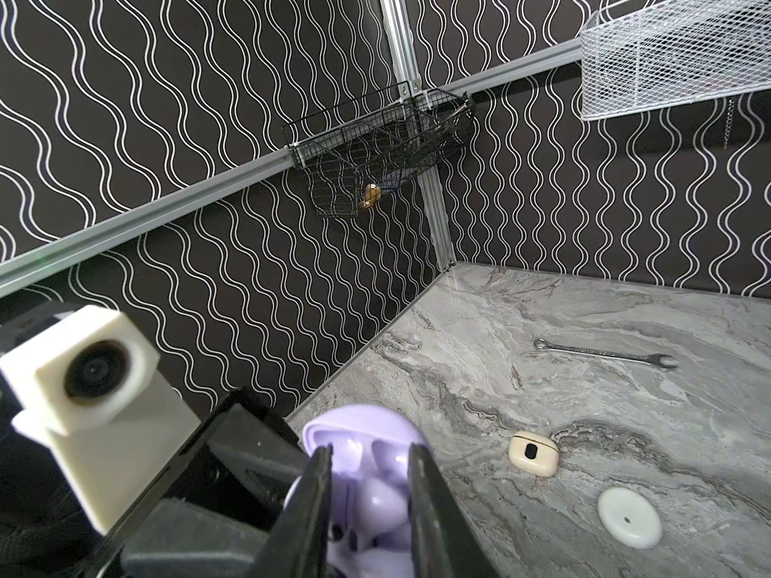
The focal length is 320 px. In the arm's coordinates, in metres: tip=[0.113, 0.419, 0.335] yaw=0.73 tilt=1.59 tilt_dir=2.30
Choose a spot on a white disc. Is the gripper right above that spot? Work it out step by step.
White disc: at (629, 517)
Spot straight below the gripper: (368, 470)
Gap right in the picture ≈ 0.169 m
Gap up in the picture ≈ 0.124 m, after correcting for the viewing angle (in raw pixels, the point is below the landing spot)
Picture right, in the arm's axes = (cos(yaw), sin(yaw)) = (cos(0.73), sin(0.73)) = (0.745, 0.667)
Picture up, in the arm's axes = (-sin(yaw), cos(yaw)) = (-0.667, 0.745)
Move = gap right · picture right + gap up · picture up = 0.169 · (0.745, 0.667) + 0.124 · (-0.667, 0.745) = (0.043, 0.205) m
New position = tip + move = (0.113, 0.419) + (0.043, 0.205) = (0.156, 0.624) m
Distance to move = √(0.043² + 0.205²) = 0.209 m
Lined up (within 0.02 m)? 0.209 ≥ 0.02, so no
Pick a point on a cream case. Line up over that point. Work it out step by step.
Cream case: at (534, 453)
Spot straight below the gripper: (368, 470)
Gap right in the picture ≈ 0.113 m
Gap up in the picture ≈ 0.198 m
Picture right, in the arm's axes = (cos(yaw), sin(yaw)) = (cos(0.73), sin(0.73)) = (0.745, 0.667)
Picture up, in the arm's axes = (-sin(yaw), cos(yaw)) = (-0.667, 0.745)
Move = gap right · picture right + gap up · picture up = 0.113 · (0.745, 0.667) + 0.198 · (-0.667, 0.745) = (-0.048, 0.223) m
New position = tip + move = (0.113, 0.419) + (-0.048, 0.223) = (0.065, 0.642) m
Distance to move = √((-0.048)² + 0.223²) = 0.228 m
Already lined up (within 0.02 m)? 0.228 ≥ 0.02, so no
